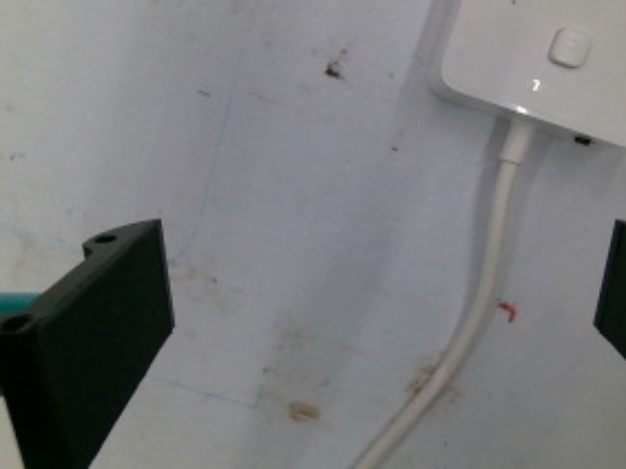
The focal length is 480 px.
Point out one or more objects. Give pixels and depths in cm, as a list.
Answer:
- power strip (578, 45): 16.8 cm

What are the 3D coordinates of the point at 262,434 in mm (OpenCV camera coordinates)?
(-26, 102, 247)

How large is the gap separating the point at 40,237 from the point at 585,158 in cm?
25.6

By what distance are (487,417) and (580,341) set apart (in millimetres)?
58

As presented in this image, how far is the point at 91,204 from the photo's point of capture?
232mm

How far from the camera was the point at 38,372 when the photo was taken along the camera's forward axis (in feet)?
0.216

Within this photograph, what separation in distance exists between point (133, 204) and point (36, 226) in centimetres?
5.0

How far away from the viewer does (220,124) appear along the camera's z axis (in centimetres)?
21.8

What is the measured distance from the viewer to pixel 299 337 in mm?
234

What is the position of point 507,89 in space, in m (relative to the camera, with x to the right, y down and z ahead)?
(0.073, -0.054, 0.175)

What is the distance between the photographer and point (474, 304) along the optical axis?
21.9cm

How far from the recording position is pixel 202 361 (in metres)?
0.242

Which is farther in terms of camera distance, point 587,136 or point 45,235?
point 45,235

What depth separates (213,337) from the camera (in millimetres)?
239

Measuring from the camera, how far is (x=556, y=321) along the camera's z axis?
0.220 metres

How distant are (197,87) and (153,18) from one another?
3.4cm

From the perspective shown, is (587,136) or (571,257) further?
(571,257)

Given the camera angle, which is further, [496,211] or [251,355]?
[251,355]
